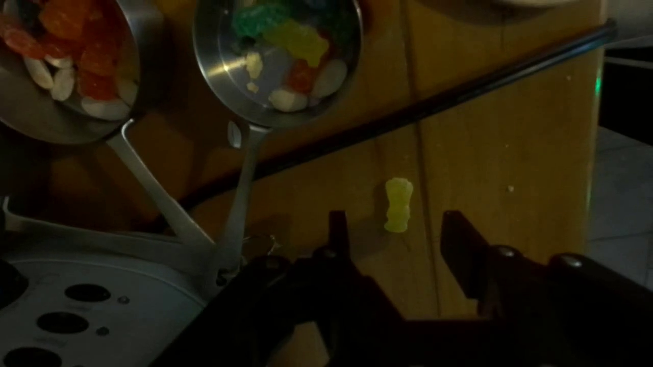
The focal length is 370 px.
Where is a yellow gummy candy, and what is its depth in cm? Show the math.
Position in the image: (291, 36)
Endpoints: (276, 26), (323, 54)
Apparent span = √((323 − 276)² + (54 − 26)²) = 55 px
True span ≈ 2.1 cm
Distance from the camera = focal length × true span ÷ apparent span = 370 × 2.1 ÷ 55 = 14.1 cm
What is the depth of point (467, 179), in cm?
18.2
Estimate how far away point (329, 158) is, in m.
0.180
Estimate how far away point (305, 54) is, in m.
0.145
